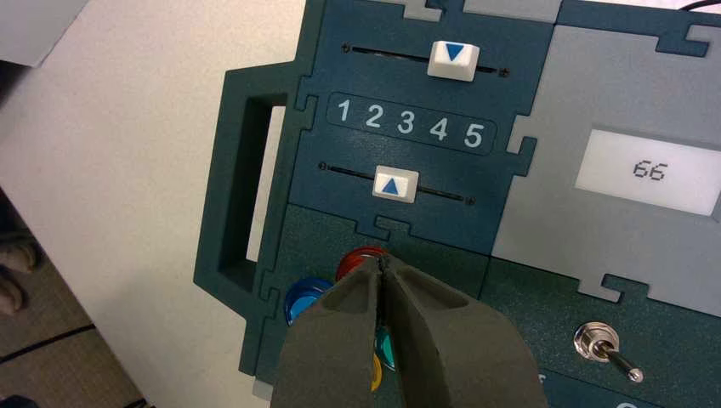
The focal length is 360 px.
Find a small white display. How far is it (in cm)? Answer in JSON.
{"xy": [639, 169], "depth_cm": 14.4}
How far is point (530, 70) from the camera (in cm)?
15.0
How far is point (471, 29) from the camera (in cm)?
15.3
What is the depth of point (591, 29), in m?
0.143
